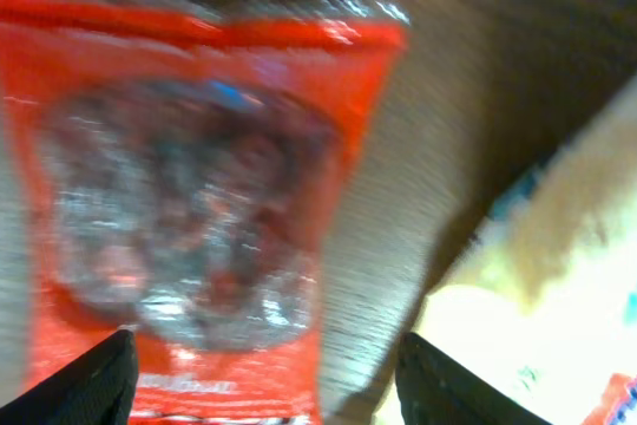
<question>Starting from the current fingertip position, how should the arm move in the gripper frame to reach the bag near (188, 106)? Roughly is fine.</question>
<answer>24mm to the left, then 51mm up, then 52mm forward.</answer>
